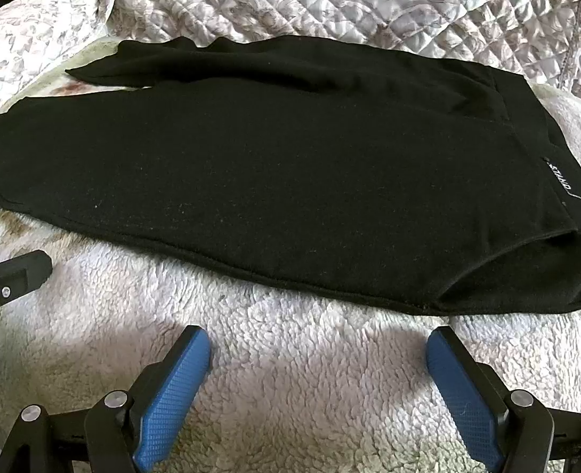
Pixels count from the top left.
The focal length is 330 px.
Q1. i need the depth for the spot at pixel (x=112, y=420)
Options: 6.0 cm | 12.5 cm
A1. 6.0 cm

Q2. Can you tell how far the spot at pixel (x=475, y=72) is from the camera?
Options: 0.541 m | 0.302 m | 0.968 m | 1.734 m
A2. 0.302 m

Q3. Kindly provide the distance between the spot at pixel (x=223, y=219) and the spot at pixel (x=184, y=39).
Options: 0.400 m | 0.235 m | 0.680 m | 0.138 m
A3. 0.400 m

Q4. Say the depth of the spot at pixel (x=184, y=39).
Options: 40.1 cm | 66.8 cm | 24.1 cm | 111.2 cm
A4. 40.1 cm

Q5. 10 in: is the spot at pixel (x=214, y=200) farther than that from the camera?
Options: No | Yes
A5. No

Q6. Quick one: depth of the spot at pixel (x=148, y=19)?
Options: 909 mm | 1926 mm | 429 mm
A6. 429 mm

